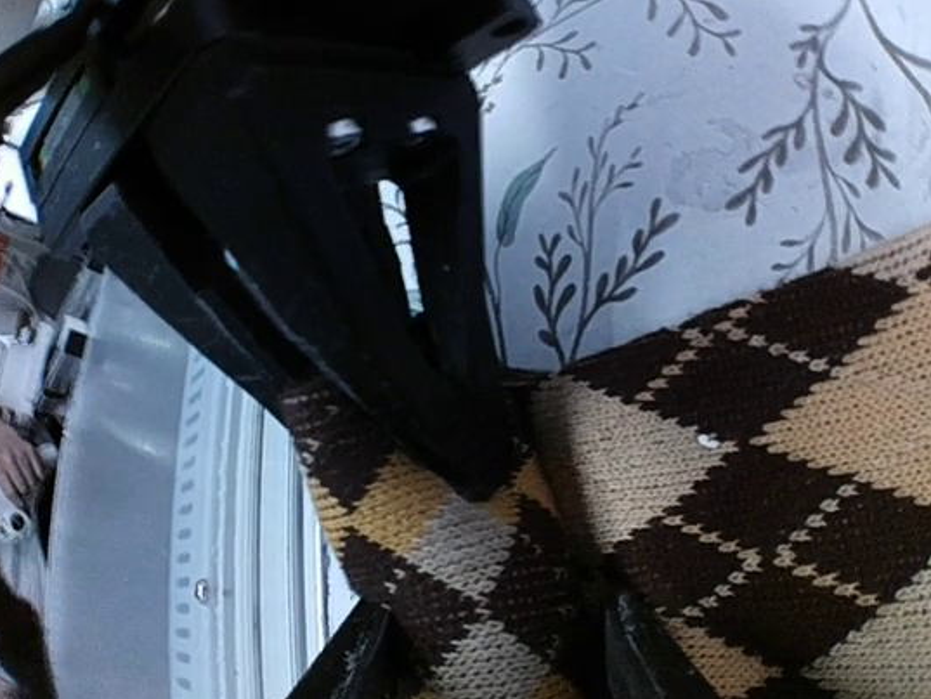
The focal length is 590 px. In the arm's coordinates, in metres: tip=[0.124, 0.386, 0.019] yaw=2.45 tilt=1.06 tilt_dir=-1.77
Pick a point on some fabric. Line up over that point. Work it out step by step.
Fabric: pixel (807, 465)
Spot straight below the gripper: (499, 615)
Error right in the image ≈ 0.052 m
Error up in the image ≈ 0.019 m
Image right, in the arm's axes = (cos(yaw), sin(yaw)) = (cos(2.45), sin(2.45)) = (-0.770, 0.638)
Image up, in the arm's axes = (-sin(yaw), cos(yaw)) = (-0.638, -0.770)
Move = error right * image right + error up * image up = 0.052 * (-0.770, 0.638) + 0.019 * (-0.638, -0.770) = (-0.052, 0.019) m
Target = tip + move = (0.124, 0.386) + (-0.052, 0.019) = (0.072, 0.405) m
Distance to move = sqrt((-0.052)^2 + 0.019^2) = 0.055 m
Lined up before moving (within 0.02 m)? 0.055 >= 0.02, so no
